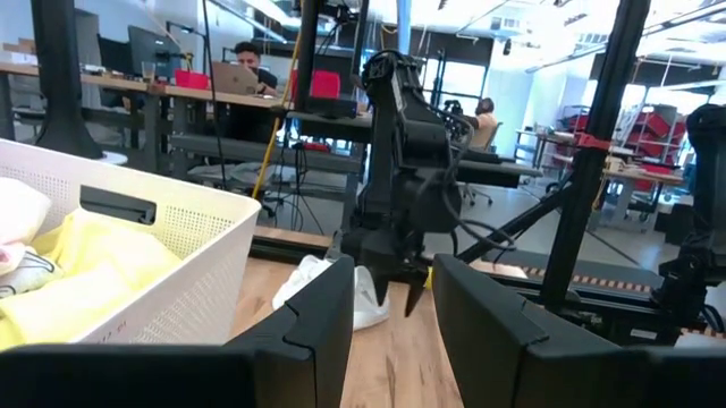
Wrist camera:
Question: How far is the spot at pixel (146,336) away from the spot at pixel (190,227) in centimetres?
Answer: 17.9 centimeters

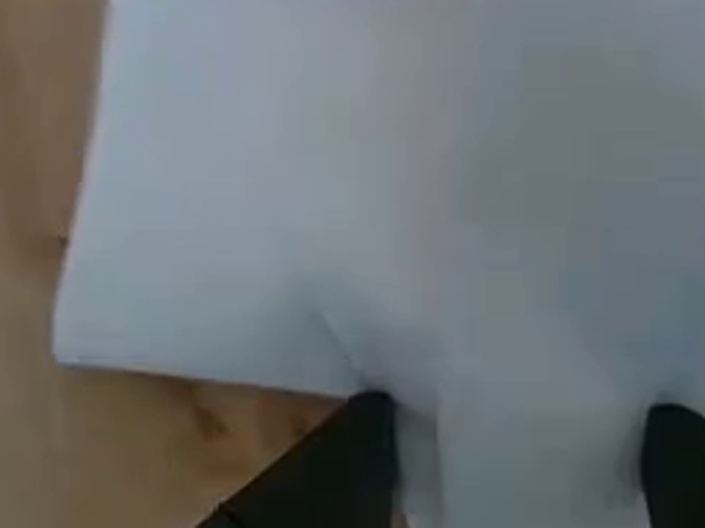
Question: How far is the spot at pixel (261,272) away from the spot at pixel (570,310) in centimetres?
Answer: 3.8 centimeters

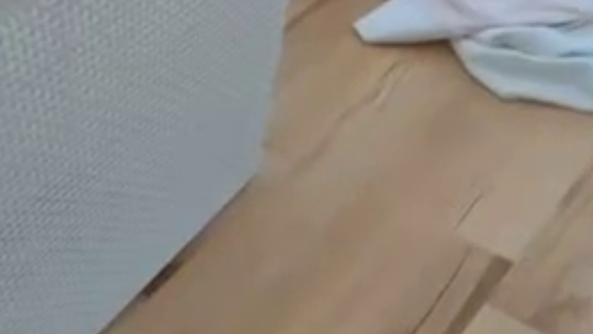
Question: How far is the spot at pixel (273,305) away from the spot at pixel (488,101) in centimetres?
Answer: 19.9 centimeters

